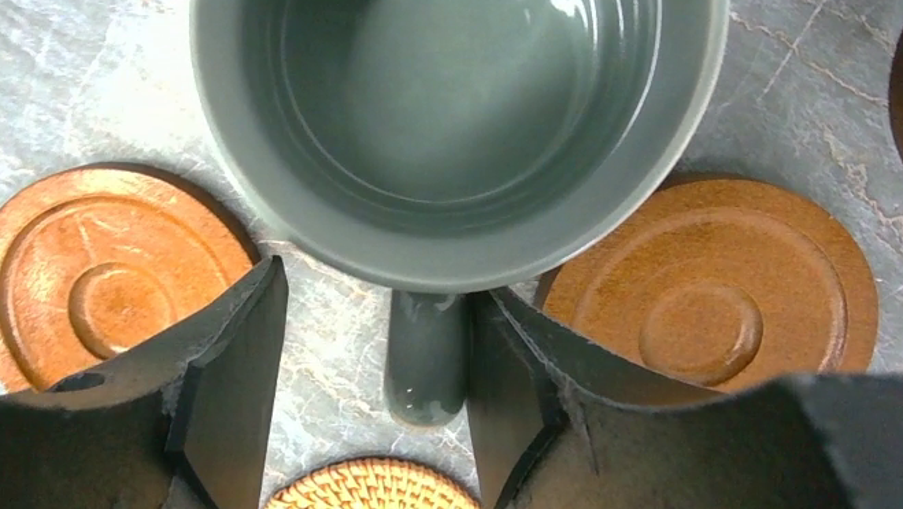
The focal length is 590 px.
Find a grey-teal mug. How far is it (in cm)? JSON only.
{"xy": [396, 111], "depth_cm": 14.0}
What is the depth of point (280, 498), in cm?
23.1
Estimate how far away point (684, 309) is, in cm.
19.8
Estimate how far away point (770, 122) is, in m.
0.189
